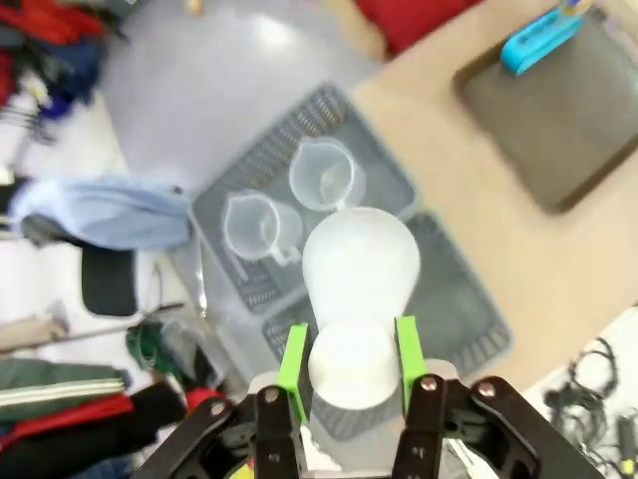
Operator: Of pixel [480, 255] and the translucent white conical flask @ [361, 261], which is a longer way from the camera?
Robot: Pixel [480, 255] is further.
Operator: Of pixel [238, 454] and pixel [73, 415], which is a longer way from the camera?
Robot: Pixel [73, 415] is further.
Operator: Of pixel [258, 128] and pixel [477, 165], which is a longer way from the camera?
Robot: Pixel [258, 128] is further.
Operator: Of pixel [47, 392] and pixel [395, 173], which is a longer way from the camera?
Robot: Pixel [47, 392] is further.
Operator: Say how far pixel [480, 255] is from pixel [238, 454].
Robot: 527 mm or so.
